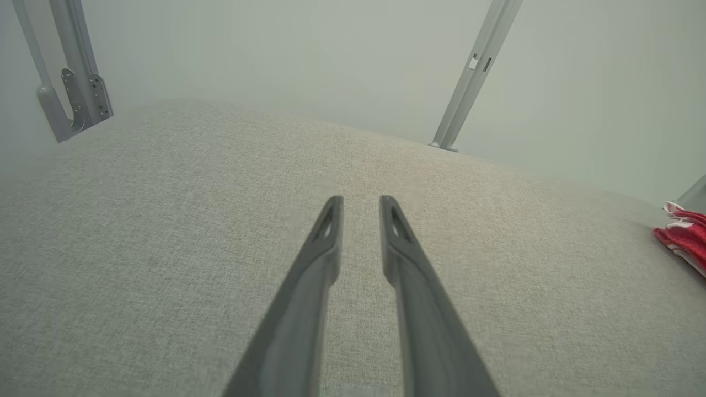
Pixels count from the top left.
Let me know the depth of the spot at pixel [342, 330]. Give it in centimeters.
18.3 cm
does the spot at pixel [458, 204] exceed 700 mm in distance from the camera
No
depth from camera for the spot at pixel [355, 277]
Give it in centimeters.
21.4 cm
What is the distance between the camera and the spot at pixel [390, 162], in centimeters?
36.8 cm
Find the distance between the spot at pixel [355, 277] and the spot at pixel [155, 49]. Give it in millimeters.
762 mm
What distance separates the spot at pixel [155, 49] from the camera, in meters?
0.633 m
